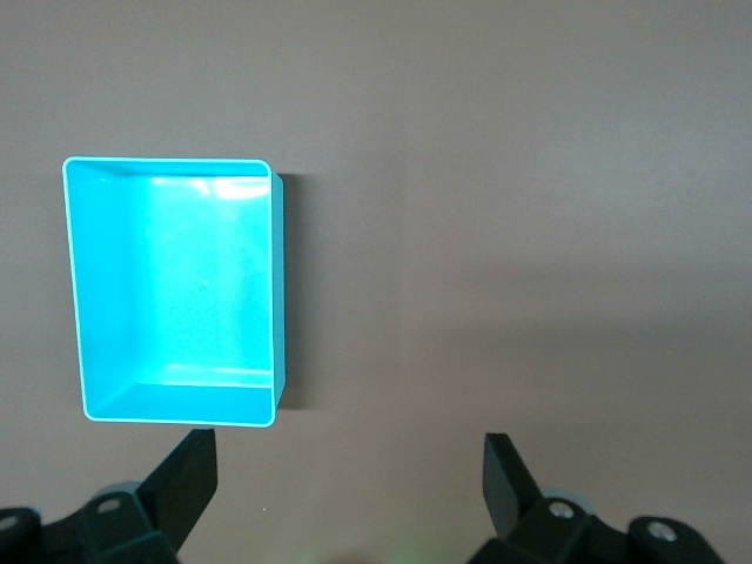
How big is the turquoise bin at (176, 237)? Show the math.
Physical size ≈ 32.2 cm
Edge pixels: (172, 159), (175, 422)
Apparent size = sqrt((175 - 172)^2 + (422 - 159)^2) = 263 px
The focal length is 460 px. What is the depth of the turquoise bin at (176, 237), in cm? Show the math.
Distance = focal length * physical size / apparent size = 460 * 32.2 / 263 = 56.3 cm
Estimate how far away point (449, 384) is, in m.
0.65
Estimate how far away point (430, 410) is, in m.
0.65
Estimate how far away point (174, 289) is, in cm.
63.5
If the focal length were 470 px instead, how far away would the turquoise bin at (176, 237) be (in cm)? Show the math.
Distance = focal length * physical size / apparent size = 470 * 32.2 / 263 = 57.5 cm
